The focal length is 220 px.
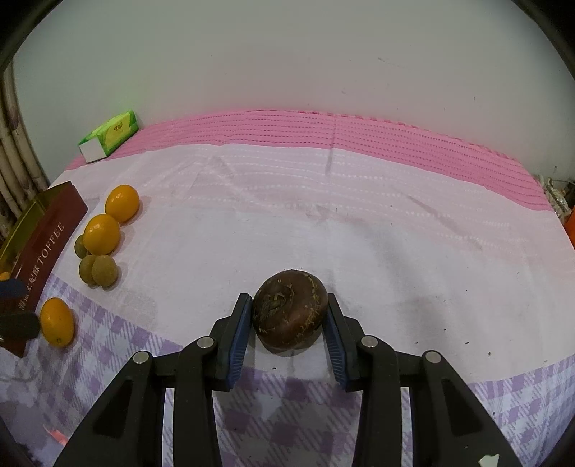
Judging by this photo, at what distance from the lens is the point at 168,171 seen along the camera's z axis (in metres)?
0.239

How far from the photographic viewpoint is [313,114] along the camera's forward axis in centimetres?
32.9

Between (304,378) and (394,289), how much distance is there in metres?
0.078

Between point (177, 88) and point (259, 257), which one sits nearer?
point (259, 257)

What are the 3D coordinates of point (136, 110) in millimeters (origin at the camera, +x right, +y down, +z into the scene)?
(-359, -319, 368)

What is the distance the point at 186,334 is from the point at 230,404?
0.163 feet

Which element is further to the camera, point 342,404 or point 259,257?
point 259,257

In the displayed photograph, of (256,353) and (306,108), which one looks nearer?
(256,353)

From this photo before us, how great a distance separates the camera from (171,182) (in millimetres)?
221

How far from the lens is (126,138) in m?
0.376

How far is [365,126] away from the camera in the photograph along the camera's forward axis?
0.297 meters

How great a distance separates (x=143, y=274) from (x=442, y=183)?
0.314 m

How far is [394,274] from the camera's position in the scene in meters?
0.135

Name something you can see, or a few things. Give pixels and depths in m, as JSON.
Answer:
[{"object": "dark brown round fruit", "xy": [290, 314], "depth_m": 0.095}, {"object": "pink mat", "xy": [323, 133], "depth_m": 0.279}]

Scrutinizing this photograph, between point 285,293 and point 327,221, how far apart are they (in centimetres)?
8.6

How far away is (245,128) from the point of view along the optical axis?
30.7cm

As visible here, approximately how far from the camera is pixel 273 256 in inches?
5.94

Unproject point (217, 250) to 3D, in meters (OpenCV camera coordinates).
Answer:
(-0.050, 0.005, 0.156)
